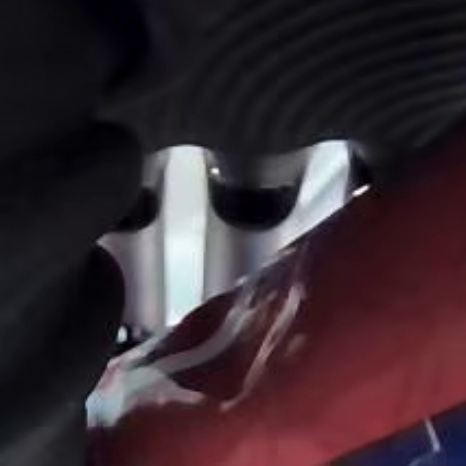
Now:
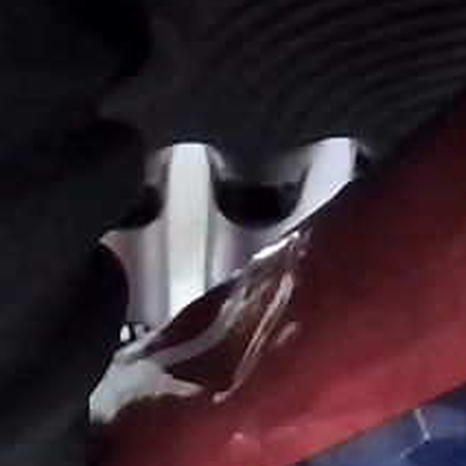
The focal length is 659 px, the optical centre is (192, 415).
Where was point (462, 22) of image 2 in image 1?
on the gripper
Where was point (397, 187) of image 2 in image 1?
on the gripper
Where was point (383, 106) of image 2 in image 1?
on the gripper
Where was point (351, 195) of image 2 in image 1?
on the gripper
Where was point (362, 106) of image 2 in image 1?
on the gripper
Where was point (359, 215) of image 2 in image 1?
on the gripper
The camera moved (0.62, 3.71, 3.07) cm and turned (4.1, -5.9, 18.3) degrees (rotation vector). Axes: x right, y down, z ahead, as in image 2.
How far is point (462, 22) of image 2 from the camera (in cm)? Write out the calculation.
Same point in image 1: it moves with the camera, so can't triangulate
Depth by eye ≈ 6.1 cm
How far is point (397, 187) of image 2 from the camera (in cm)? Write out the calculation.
Same point in image 1: it moves with the camera, so can't triangulate
Depth by eye ≈ 6.5 cm
